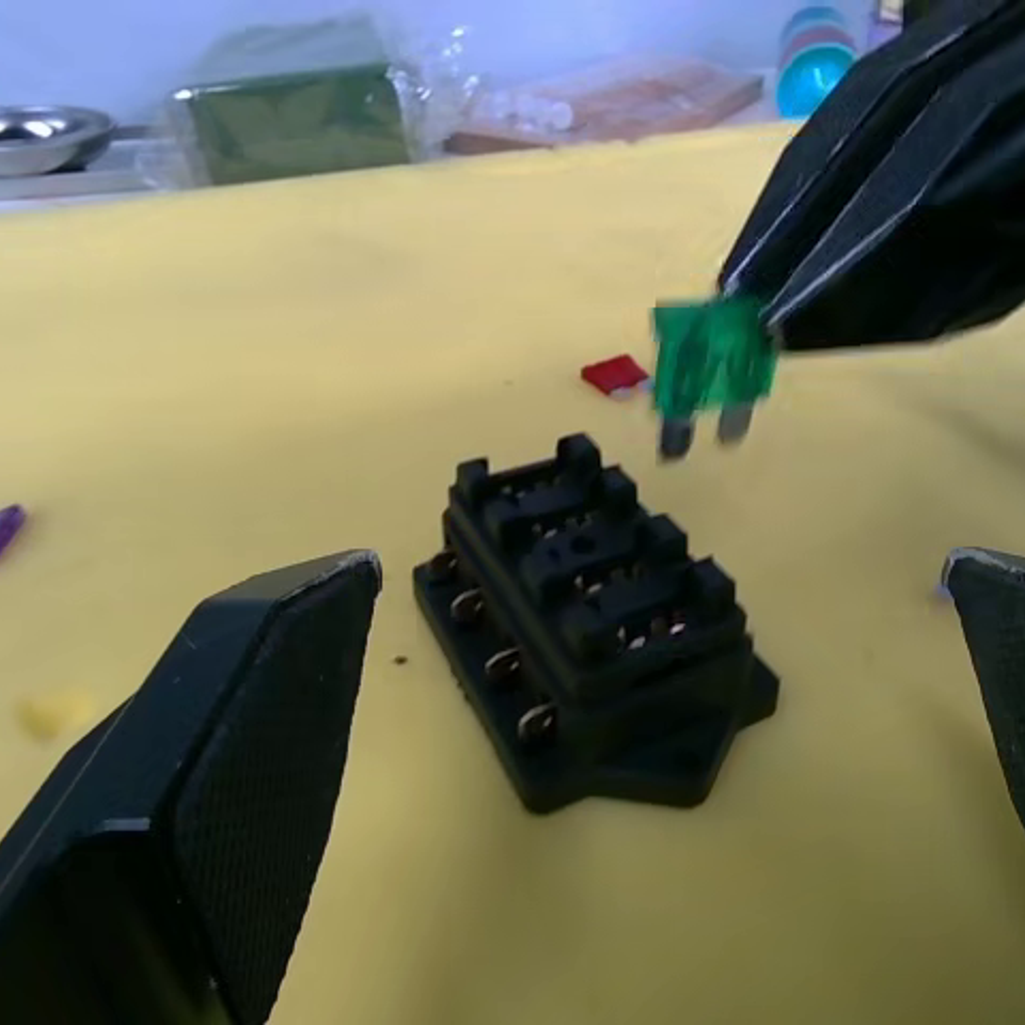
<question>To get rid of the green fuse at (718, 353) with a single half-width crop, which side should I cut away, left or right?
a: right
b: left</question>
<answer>a</answer>
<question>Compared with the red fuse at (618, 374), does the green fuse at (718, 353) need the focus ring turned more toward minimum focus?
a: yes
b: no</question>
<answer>a</answer>
